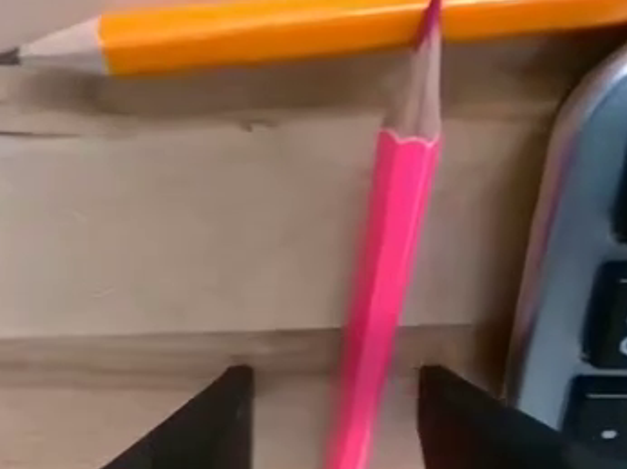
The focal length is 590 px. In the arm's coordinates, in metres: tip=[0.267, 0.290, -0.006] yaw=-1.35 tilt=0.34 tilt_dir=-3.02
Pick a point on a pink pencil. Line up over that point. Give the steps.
Pink pencil: pixel (376, 326)
Spot straight below the gripper: (343, 390)
Offset right in the image ~ 0.003 m
Offset up in the image ~ 0.023 m
Image right, in the arm's axes = (cos(yaw), sin(yaw)) = (cos(-1.35), sin(-1.35)) = (0.219, -0.976)
Image up, in the arm's axes = (-sin(yaw), cos(yaw)) = (0.976, 0.219)
Move = offset right * image right + offset up * image up = 0.003 * (0.219, -0.976) + 0.023 * (0.976, 0.219) = (0.023, 0.002) m
New position = tip + move = (0.267, 0.290) + (0.023, 0.002) = (0.290, 0.292) m
Length of the move = sqrt(0.023**2 + 0.002**2) = 0.023 m
Lined up before moving (within 0.02 m)? 0.023 >= 0.02, so no
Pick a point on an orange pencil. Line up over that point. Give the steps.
Orange pencil: pixel (421, 15)
Spot straight below the gripper: (343, 390)
Offset right in the image ~ 0.004 m
Offset up in the image ~ 0.067 m
Image right, in the arm's axes = (cos(yaw), sin(yaw)) = (cos(-1.35), sin(-1.35)) = (0.219, -0.976)
Image up, in the arm's axes = (-sin(yaw), cos(yaw)) = (0.976, 0.219)
Move = offset right * image right + offset up * image up = 0.004 * (0.219, -0.976) + 0.067 * (0.976, 0.219) = (0.066, 0.011) m
New position = tip + move = (0.267, 0.290) + (0.066, 0.011) = (0.333, 0.301) m
Length of the move = sqrt(0.066**2 + 0.011**2) = 0.067 m
Lined up before moving (within 0.02 m)? 0.067 >= 0.02, so no
